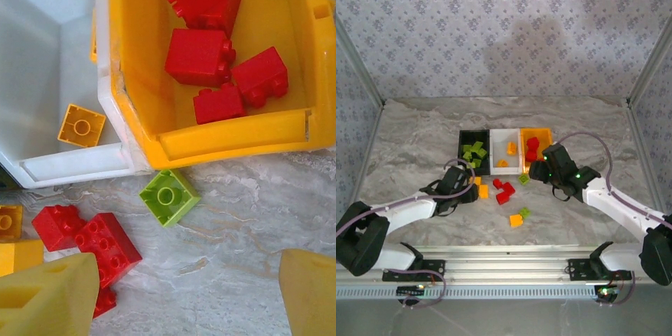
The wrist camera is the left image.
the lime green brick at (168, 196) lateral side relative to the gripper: Left
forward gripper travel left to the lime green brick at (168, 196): 11.9 cm
